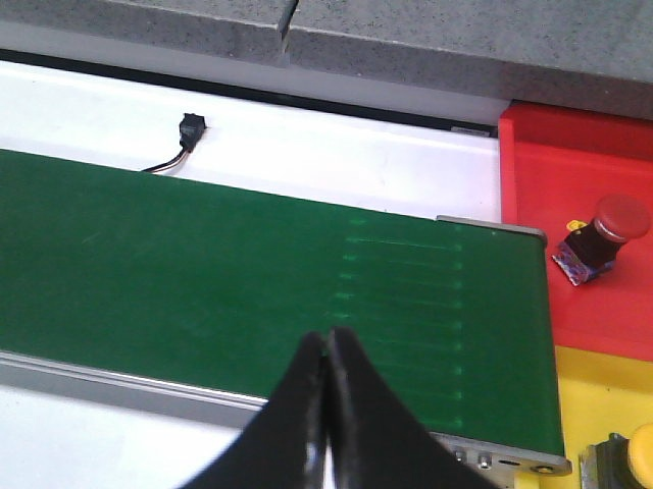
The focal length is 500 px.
[request] For a narrow frame that holds only half the photo, right or left, which half should go in so the yellow button at column 640, row 445 is excluded?
[reply] left
[request] Because of the red button at column 624, row 216, which side of the frame is the safe lane, right or left?
[reply] left
